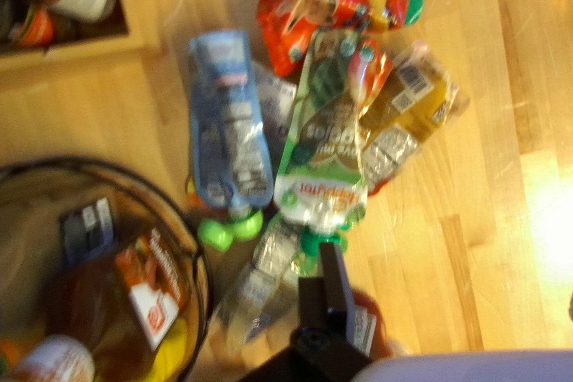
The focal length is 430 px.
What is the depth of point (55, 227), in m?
0.277
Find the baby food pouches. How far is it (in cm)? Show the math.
Position in the image: (232, 122)
Edges: (222, 31), (237, 238)
Apparent size = √((237 - 222)² + (238 - 31)²) = 208 px
Physical size ≈ 15.6 cm
Distance from the camera = focal length · physical size / apparent size = 430 · 15.6 / 208 = 32.2 cm
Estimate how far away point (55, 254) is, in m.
0.272
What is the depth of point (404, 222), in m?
0.377
